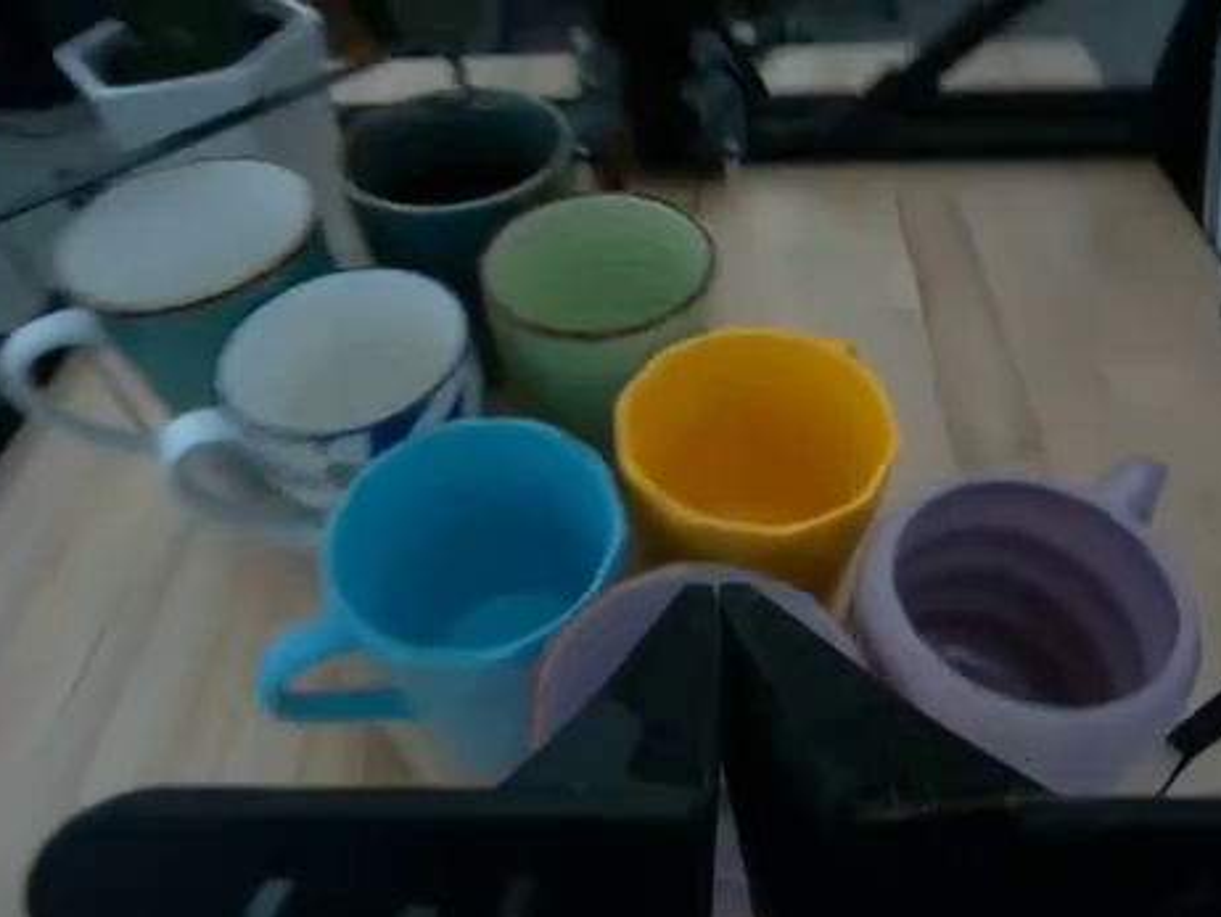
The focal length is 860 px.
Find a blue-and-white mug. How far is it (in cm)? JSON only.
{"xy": [347, 368], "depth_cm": 28.1}
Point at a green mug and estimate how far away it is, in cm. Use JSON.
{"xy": [601, 262], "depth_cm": 33.4}
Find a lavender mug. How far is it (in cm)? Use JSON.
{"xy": [1024, 609], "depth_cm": 26.5}
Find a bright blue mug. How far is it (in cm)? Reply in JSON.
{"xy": [477, 527], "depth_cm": 31.1}
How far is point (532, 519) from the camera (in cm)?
31.4
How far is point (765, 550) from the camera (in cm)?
25.2
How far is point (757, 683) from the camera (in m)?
0.08
